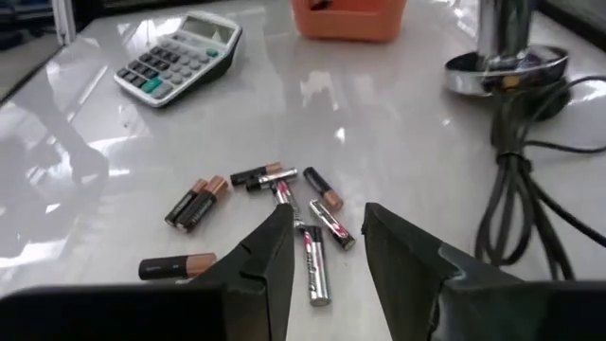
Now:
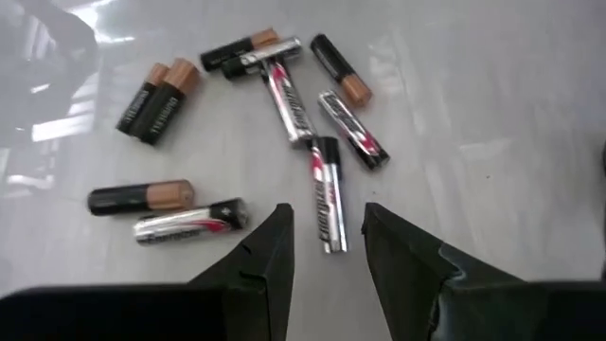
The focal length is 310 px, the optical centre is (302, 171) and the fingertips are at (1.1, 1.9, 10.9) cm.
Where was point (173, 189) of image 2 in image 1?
[207, 257]
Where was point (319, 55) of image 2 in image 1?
[309, 179]
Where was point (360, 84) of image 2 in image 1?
[335, 196]
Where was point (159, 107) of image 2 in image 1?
[199, 205]
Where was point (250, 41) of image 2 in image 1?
[265, 168]
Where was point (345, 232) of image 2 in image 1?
[326, 287]
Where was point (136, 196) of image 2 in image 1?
[178, 262]
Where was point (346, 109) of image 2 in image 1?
[326, 210]
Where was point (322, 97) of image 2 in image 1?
[311, 203]
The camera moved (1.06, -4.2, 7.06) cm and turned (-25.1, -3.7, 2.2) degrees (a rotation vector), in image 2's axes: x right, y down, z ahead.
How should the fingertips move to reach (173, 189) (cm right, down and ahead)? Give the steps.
Match in image 1: (207, 257)
Lens distortion: small
Without the rotation = (207, 257) rotated by (25.1, 3.7, -2.2) degrees = (231, 121)
Disparity in y = 121 - 189 = -68 px
Pixels from centre = 121 - 171 = -50 px
Depth = (focal length * move down - pixels from centre * move ahead) / disparity = (310 * (-4.2) - (-50) * 7.06) / (-68) = (-1302 - (-353)) / (-68) = -949 / (-68) = 14.0 cm
Right of the camera = (x - centre x) * depth / focal length = (173 - 302) * 14.0 / 310 = -5.8 cm
Down from the camera = (y - centre y) * depth / focal length = (189 - 171) * 14.0 / 310 = 0.8 cm
Offset = (right, down, depth) - fingertips = (-5.8, 0.8, 14.0) - (1.1, 1.9, 10.9) = (-6.9, -1.1, 3.1) cm
Would closing now pinch that exact spot? no
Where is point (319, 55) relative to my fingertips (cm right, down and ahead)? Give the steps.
Match in image 1: (309, 179)
Lens distortion: small
Without the rotation = (309, 179) rotated by (25.1, 3.7, -2.2) degrees = (328, 34)
Disparity in y = 34 - 55 = -21 px
Pixels from centre = 34 - 171 = -137 px
Depth = (focal length * move down - pixels from centre * move ahead) / disparity = (310 * (-4.2) - (-137) * 7.06) / (-21) = (-1302 - (-967.22)) / (-21) = -334.78 / (-21) = 15.9 cm
Right of the camera = (x - centre x) * depth / focal length = (319 - 302) * 15.9 / 310 = 0.9 cm
Down from the camera = (y - centre y) * depth / focal length = (55 - 171) * 15.9 / 310 = -5.9 cm
Offset = (right, down, depth) - fingertips = (0.9, -5.9, 15.9) - (1.1, 1.9, 10.9) = (-0.2, -7.8, 5.0) cm
Would closing now pinch that exact spot? no
